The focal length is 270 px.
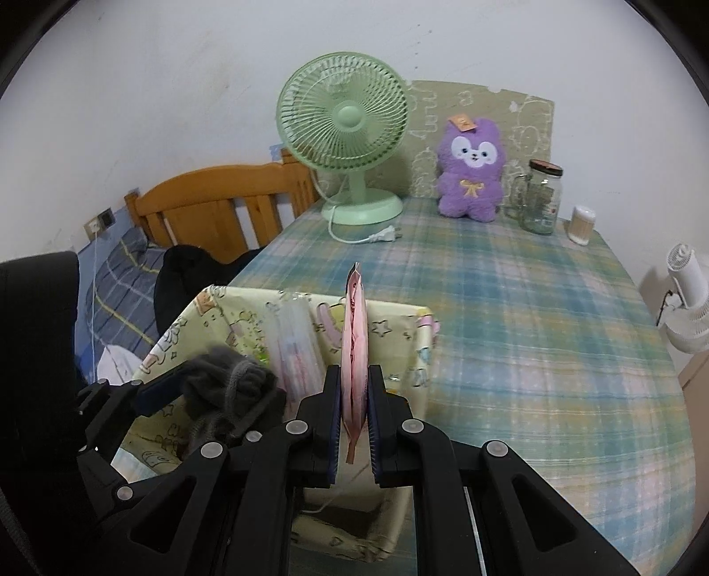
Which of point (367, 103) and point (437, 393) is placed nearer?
point (437, 393)

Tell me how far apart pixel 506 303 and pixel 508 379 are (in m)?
0.115

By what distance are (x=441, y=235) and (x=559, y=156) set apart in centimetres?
36.3

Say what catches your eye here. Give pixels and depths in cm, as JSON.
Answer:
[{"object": "flat pink packet", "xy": [354, 328], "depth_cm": 11.7}]

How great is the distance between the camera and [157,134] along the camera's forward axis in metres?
0.635

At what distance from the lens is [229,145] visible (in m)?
0.621

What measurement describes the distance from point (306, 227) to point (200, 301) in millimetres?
339

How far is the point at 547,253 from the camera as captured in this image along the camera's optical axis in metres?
0.383

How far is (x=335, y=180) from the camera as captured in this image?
24.64 inches

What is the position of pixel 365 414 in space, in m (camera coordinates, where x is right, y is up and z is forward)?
(0.006, -0.044, 0.105)

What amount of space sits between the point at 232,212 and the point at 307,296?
28.21 inches

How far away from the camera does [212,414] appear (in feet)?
0.424

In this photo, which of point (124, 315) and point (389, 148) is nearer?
point (389, 148)

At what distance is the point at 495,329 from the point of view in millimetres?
277

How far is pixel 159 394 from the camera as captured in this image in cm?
12.5

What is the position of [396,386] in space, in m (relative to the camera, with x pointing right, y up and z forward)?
(0.036, -0.067, 0.215)

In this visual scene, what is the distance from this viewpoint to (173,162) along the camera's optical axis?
2.307 feet

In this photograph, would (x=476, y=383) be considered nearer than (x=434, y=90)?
Yes
